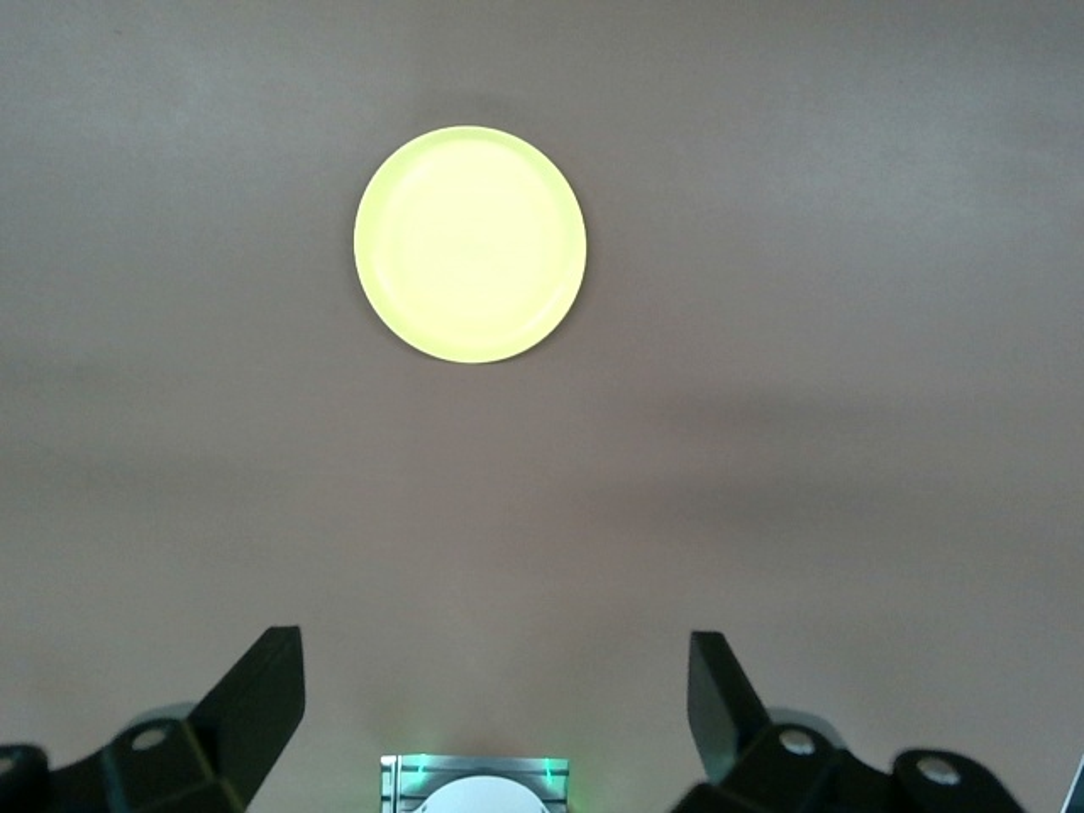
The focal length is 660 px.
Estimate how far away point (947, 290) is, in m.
0.572
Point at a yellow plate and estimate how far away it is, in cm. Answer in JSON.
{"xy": [468, 243], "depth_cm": 53.6}
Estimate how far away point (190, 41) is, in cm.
48.7
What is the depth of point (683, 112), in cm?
52.1
